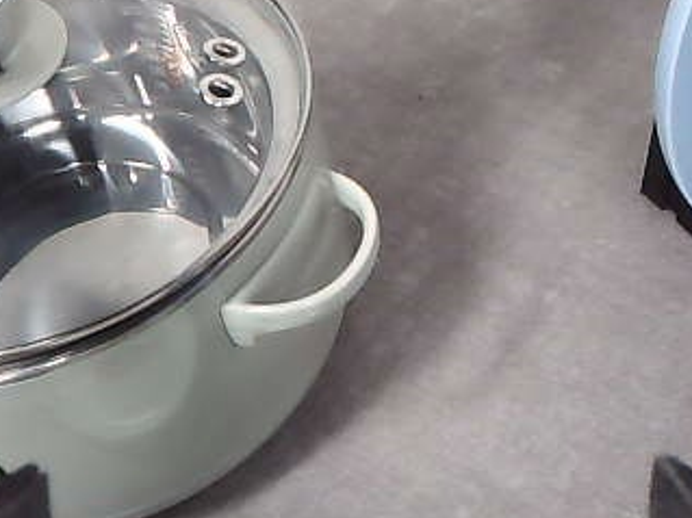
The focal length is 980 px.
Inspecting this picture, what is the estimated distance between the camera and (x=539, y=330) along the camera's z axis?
18.16 inches

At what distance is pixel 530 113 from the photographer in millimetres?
551

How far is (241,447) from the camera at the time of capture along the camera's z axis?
1.305ft

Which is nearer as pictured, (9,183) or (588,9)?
(9,183)

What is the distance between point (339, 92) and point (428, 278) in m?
0.15

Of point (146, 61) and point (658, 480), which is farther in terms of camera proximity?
point (146, 61)

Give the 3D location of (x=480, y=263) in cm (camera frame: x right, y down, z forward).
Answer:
(6.7, 0.2, 49.0)

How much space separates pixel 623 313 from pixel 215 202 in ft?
0.66

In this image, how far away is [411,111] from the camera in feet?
1.84

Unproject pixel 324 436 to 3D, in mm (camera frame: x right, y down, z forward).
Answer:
(-10, 80, 439)

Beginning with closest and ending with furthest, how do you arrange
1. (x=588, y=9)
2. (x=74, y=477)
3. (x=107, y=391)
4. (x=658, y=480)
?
(x=658, y=480) → (x=107, y=391) → (x=74, y=477) → (x=588, y=9)

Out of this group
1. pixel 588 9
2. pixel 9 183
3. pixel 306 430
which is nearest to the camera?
pixel 306 430

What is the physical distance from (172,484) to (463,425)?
131 mm

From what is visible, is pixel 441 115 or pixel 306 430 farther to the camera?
pixel 441 115

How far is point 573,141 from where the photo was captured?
53.4 centimetres

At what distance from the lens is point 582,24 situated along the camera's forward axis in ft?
1.94

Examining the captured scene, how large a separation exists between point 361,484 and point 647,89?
28.3 centimetres

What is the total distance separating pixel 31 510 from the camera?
4.60 inches

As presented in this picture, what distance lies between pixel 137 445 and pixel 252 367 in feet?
0.17

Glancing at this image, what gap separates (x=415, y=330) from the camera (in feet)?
1.54

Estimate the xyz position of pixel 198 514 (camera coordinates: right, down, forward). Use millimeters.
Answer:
(-64, 110, 423)

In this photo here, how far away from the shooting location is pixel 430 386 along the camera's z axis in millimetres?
449

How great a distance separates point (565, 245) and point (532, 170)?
0.05m
